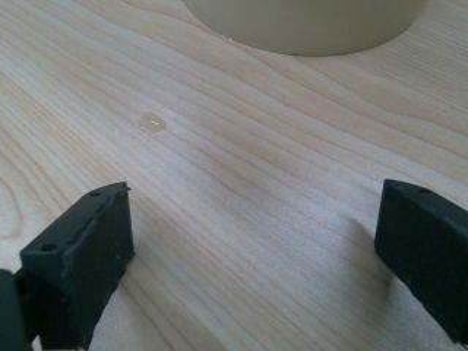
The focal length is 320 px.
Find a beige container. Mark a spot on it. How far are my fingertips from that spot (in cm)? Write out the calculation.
Where the fingertips would meet: at (252, 193), depth ~ 11.2 cm
Beige container: at (296, 27), depth ~ 13.3 cm
Forward = object depth - fingertip depth = 13.3 - 11.2 = 2.1 cm
Right of the fingertips ~ 2.0 cm
Down from the fingertips ~ -6.9 cm
Total distance = sqrt(forward**2 + right**2 + down**2) = sqrt(2.1**2 + 2.0**2 + (-6.9)**2) = 7.5 cm
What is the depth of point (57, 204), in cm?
10.9
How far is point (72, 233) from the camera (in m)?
0.06
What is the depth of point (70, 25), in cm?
15.5
